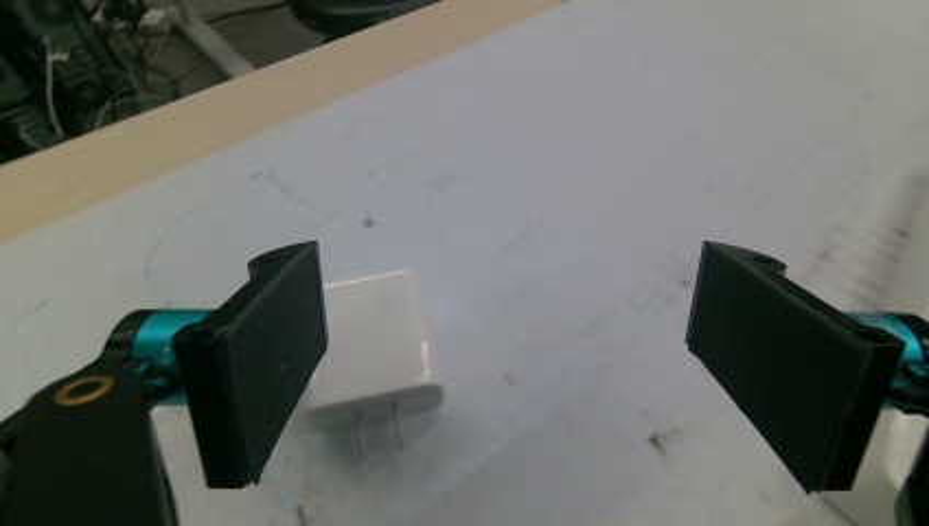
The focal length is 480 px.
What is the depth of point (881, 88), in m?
0.334
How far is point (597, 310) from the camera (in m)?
0.204
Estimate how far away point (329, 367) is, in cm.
16.1
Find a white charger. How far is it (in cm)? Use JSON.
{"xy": [375, 382], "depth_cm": 15.8}
